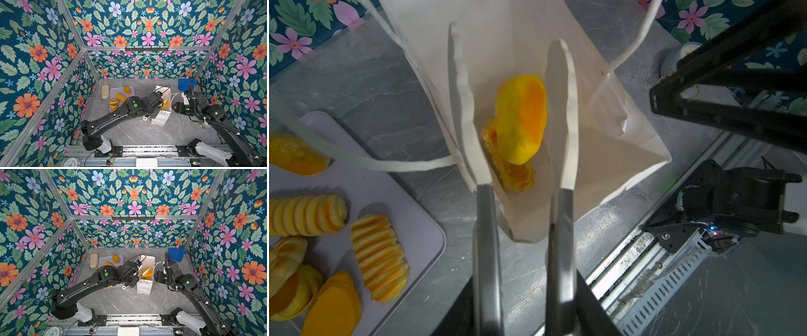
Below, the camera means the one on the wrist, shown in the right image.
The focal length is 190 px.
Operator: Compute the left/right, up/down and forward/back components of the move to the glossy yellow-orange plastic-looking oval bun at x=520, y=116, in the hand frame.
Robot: 0.004 meters to the left / 0.055 meters up / 0.098 meters forward
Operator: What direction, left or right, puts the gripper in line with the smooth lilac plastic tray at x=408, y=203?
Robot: left
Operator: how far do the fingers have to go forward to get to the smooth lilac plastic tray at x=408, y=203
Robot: 0.241 meters
